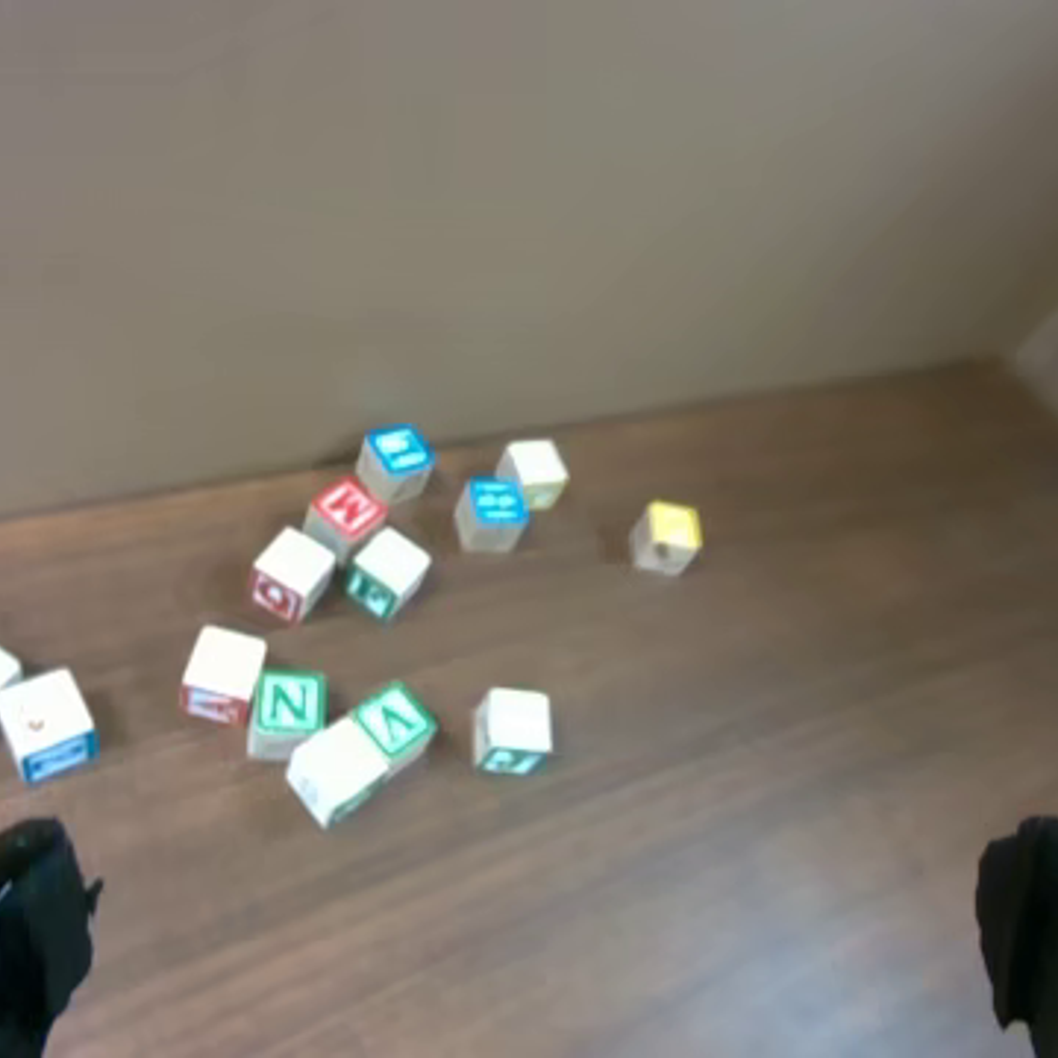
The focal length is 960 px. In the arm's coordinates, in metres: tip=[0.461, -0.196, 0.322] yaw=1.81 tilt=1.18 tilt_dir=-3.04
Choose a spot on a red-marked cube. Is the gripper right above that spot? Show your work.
Red-marked cube: at (348, 512)
Going straight down, the gripper lands: below the picture
Error right in the picture ~ -0.011 m
Error up in the picture ~ 0.291 m
Picture right, in the arm's axes = (cos(yaw), sin(yaw)) = (cos(1.81), sin(1.81)) = (-0.237, 0.972)
Picture up, in the arm's axes = (-sin(yaw), cos(yaw)) = (-0.972, -0.237)
Move = error right * picture right + error up * picture up = -0.011 * (-0.237, 0.972) + 0.291 * (-0.972, -0.237) = (-0.280, -0.080) m
Target = tip + move = (0.461, -0.196) + (-0.280, -0.080) = (0.181, -0.276) m
Length of the move = sqrt((-0.280)**2 + (-0.080)**2) = 0.291 m
Lined up (within 0.02 m)? 0.291 >= 0.02, so no
